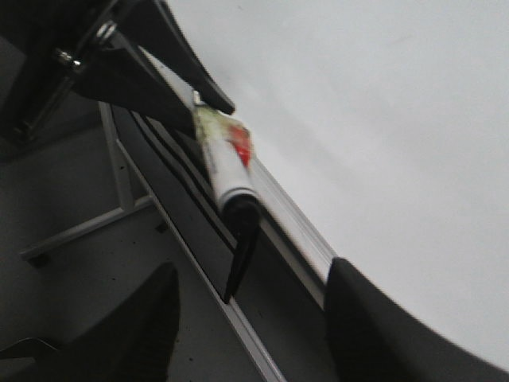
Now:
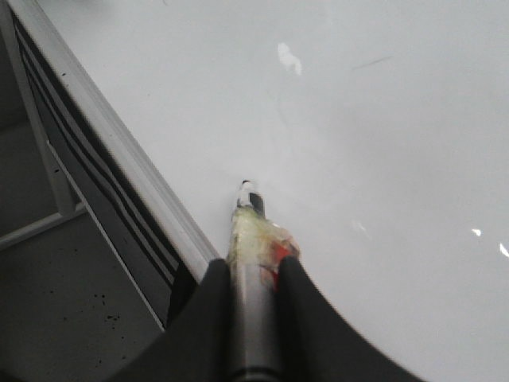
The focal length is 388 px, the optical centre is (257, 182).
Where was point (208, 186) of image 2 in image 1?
[279, 142]
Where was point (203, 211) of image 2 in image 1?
[275, 161]
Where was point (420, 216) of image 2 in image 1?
[442, 149]
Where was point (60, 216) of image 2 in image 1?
[122, 210]
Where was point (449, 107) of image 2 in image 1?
[463, 67]
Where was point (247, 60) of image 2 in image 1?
[309, 45]
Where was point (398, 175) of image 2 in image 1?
[426, 120]
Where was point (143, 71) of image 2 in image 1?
[227, 59]
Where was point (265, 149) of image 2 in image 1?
[323, 110]
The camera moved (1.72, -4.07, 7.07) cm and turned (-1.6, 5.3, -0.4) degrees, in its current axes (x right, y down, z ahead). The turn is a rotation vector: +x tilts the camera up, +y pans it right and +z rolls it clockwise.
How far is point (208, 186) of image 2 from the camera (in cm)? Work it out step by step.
Match in image 1: (279, 142)
Lens distortion: small
Corrected for the turn = (279, 142) rotated by (1.6, -5.3, 0.4) degrees = (243, 131)
Disparity in y = 131 − 186 = -55 px
Pixels from centre = 131 − 182 = -51 px
Depth = (focal length × move down − pixels from centre × move ahead) ÷ disparity = (388 × (-4.07) − (-51) × 7.07) ÷ (-55) = (-1579.16 − (-360.57)) ÷ (-55) = -1218.59 ÷ (-55) = 22.2 cm
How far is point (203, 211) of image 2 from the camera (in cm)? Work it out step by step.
Match in image 1: (275, 161)
Lens distortion: small
Corrected for the turn = (275, 161) rotated by (1.6, -5.3, 0.4) degrees = (239, 150)
Disparity in y = 150 − 211 = -61 px
Pixels from centre = 150 − 182 = -32 px
Depth = (focal length × move down − pixels from centre × move ahead) ÷ disparity = (388 × (-4.07) − (-32) × 7.07) ÷ (-61) = (-1579.16 − (-226.24)) ÷ (-61) = -1352.92 ÷ (-61) = 22.2 cm
